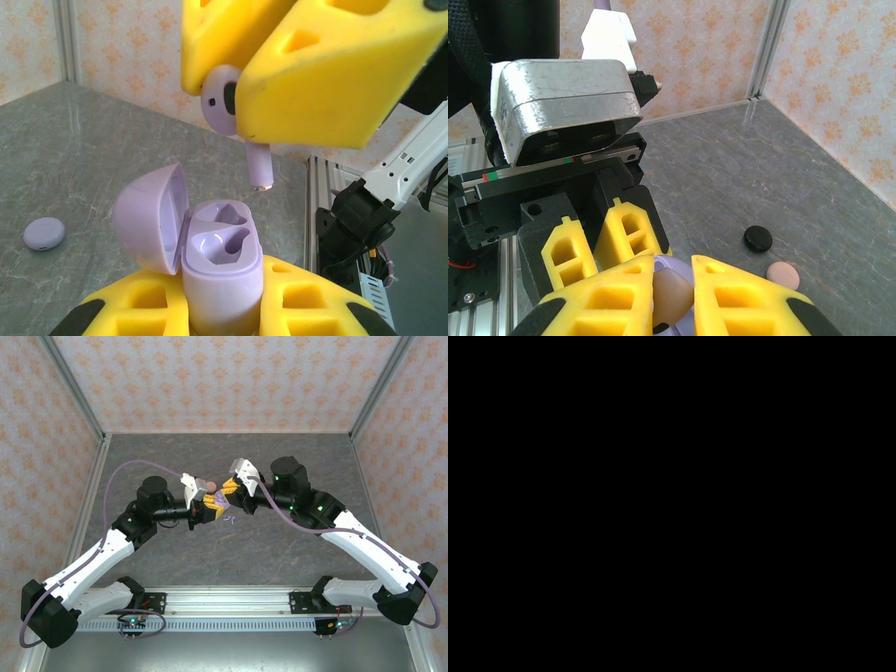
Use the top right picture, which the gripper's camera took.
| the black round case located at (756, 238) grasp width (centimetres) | 4.9 |
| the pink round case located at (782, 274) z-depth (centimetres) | 42.9 |
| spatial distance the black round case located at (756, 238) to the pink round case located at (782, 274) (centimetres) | 7.0 |
